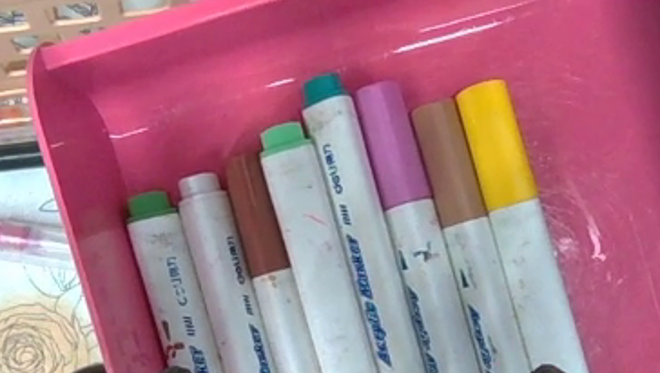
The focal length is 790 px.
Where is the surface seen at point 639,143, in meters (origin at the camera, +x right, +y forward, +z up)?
(0.077, 0.195, 0.010)

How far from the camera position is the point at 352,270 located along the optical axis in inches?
7.47

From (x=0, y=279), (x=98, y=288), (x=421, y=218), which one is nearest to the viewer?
(x=98, y=288)

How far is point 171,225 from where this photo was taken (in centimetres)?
19.5

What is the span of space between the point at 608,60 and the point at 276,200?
0.292ft

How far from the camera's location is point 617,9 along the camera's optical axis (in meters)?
0.20

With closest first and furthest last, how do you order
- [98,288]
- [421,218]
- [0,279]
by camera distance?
1. [98,288]
2. [421,218]
3. [0,279]

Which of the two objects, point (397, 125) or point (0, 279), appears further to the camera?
point (0, 279)

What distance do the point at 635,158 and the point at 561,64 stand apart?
30mm

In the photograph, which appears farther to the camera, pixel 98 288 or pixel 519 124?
pixel 519 124

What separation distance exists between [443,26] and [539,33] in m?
0.02

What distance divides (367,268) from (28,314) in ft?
0.52

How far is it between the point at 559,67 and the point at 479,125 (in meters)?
0.03

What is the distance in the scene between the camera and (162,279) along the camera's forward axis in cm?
19.2

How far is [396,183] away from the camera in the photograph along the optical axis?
0.624 ft

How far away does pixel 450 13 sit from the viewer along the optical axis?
0.646ft

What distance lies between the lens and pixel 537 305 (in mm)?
184

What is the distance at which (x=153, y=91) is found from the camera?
200mm

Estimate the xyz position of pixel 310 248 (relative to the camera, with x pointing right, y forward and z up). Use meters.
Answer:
(-0.004, 0.189, -0.015)

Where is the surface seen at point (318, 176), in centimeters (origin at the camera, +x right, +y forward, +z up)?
(-0.3, 19.2, 0.2)

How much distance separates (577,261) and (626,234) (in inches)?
0.56

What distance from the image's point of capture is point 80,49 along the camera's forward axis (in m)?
0.18

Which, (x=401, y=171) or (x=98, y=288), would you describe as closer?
(x=98, y=288)
